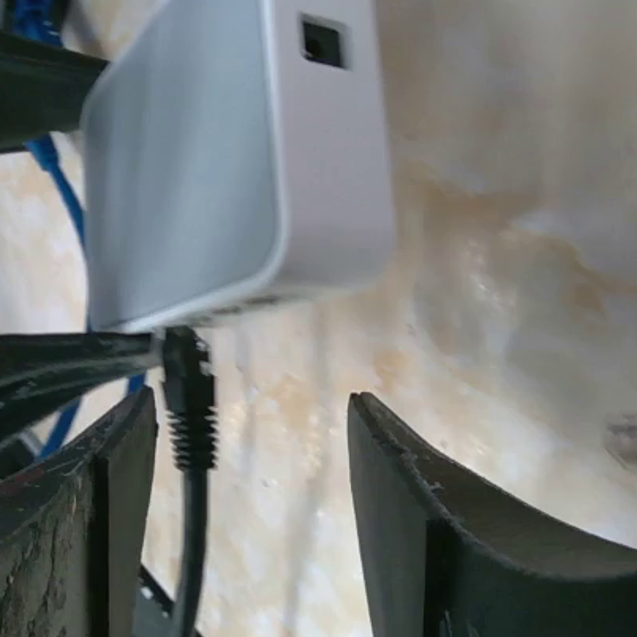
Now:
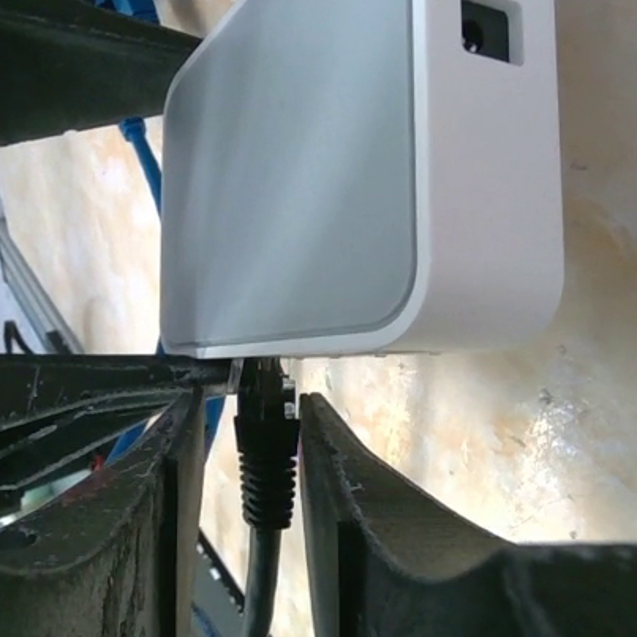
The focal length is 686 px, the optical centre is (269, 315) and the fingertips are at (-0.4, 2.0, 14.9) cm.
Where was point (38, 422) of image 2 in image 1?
out of view
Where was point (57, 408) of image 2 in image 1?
[5, 379]
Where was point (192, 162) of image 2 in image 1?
[107, 169]
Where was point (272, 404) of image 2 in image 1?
[190, 363]
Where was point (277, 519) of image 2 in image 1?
[203, 460]
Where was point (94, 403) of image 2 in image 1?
[35, 377]
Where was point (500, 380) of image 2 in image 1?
[375, 325]
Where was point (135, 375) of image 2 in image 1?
[71, 349]
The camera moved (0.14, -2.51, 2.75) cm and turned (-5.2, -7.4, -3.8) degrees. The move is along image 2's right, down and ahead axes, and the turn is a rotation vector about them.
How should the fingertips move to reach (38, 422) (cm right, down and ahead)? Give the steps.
Same point in image 1: out of view, so can't triangulate
Estimated depth ≈ 15.0 cm
Right of the camera = (x − centre x) × depth / focal length = (38 − 269) × 15.0 / 686 = -5.1 cm
Down from the camera = (y − centre y) × depth / focal length = (422 − 315) × 15.0 / 686 = 2.3 cm
Offset = (right, down, depth) − fingertips = (-5.1, 2.3, 15.0) − (-0.4, 2.0, 14.9) = (-4.7, 0.3, 0.1) cm
If I closed now, would that point be between the fingertips? maybe
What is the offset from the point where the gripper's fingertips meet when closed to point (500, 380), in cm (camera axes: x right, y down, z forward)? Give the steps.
Same point in image 1: (375, 325)
Lens distortion: small
Without the rotation = (375, 325) rotated by (5.2, 7.4, 3.8) degrees = (470, 272)
Shift in y = 272 − 380 = -108 px
Pixels from centre = 272 − 315 = -43 px
Depth = (focal length × move down − pixels from centre × move ahead) / shift = (686 × (-2.51) − (-43) × 2.75) / (-108) = (-1721.86 − (-118.25)) / (-108) = -1603.61 / (-108) = 14.8 cm
Right of the camera = (x − centre x) × depth / focal length = (500 − 269) × 14.8 / 686 = 5.0 cm
Down from the camera = (y − centre y) × depth / focal length = (380 − 315) × 14.8 / 686 = 1.4 cm
Offset = (right, down, depth) − fingertips = (5.0, 1.4, 14.8) − (-0.4, 2.0, 14.9) = (5.4, -0.6, -0.1) cm
If I closed now, would that point be between the fingertips? no
